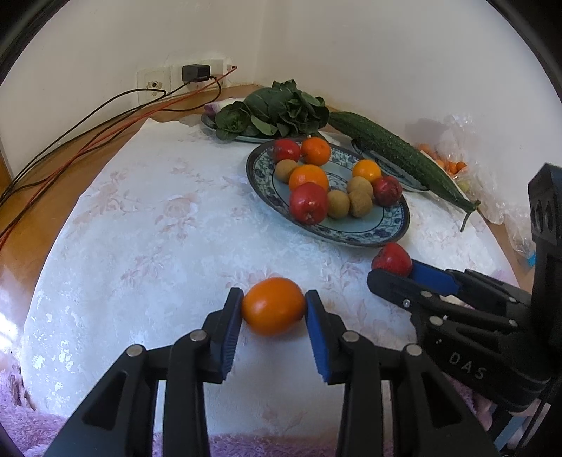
The segment joining the orange near <272, 306> and the point at <268, 275> has a length of 1.7 inches.
The orange near <272, 306> has a depth from the camera of 4.0 inches.
Measured from the camera, the point at <268, 275> is 5.6 inches away.
The Euclidean distance from the point at <440, 307> to the point at <282, 181> measures 6.7 inches.
